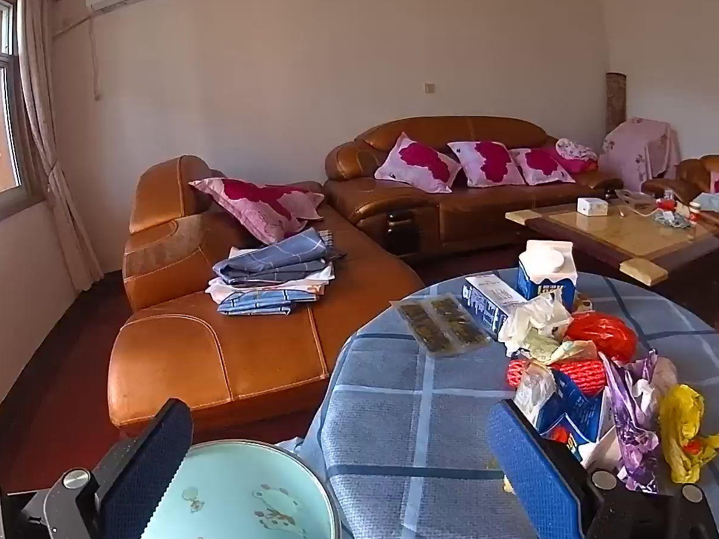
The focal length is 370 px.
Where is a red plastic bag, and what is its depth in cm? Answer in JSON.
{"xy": [612, 337], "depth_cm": 28.4}
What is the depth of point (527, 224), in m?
1.391
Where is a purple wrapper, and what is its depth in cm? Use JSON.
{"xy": [636, 434], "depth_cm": 17.9}
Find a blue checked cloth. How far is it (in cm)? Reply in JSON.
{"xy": [260, 302], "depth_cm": 101.0}
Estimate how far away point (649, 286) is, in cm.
86.2
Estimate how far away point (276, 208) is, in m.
1.650
